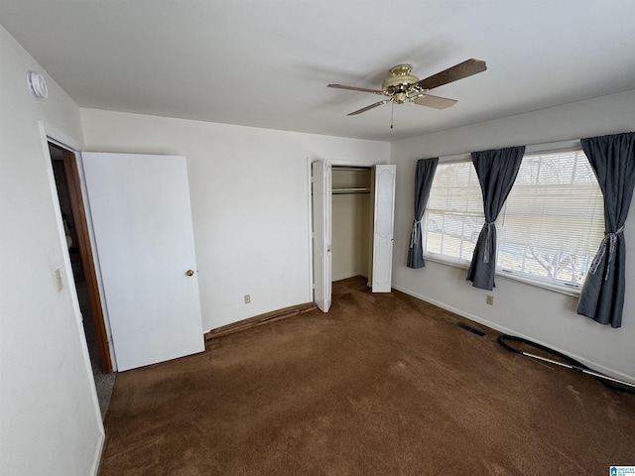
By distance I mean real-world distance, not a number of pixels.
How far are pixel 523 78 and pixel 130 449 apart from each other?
141 inches

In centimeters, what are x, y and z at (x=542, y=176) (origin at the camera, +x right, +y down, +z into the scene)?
(222, -61, 246)

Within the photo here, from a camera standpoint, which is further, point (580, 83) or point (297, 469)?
point (580, 83)

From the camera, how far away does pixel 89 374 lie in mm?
1608

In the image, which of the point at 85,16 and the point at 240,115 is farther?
the point at 240,115

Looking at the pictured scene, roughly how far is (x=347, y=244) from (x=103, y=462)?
3802 millimetres

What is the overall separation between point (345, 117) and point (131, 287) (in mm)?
2617

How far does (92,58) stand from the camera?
1.39m

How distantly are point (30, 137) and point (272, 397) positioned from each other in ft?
7.23

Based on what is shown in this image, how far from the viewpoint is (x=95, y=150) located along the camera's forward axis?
2.20 meters

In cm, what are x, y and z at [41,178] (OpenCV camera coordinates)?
(-143, -31, 129)

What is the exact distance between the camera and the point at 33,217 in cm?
117

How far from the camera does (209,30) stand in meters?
1.18

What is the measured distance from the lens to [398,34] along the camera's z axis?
121cm

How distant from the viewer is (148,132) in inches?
93.4

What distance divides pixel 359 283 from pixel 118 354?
3.39 metres

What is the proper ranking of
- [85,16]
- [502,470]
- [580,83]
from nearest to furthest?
[85,16] → [502,470] → [580,83]

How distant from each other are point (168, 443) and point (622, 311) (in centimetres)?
365

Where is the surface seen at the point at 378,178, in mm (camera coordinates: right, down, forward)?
(897, -868, 3664)

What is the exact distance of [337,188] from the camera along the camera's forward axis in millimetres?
4176

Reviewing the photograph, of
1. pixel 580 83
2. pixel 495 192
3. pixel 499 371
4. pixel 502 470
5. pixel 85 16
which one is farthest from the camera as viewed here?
pixel 495 192

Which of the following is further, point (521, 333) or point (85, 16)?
point (521, 333)

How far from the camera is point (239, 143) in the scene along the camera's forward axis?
2785 mm
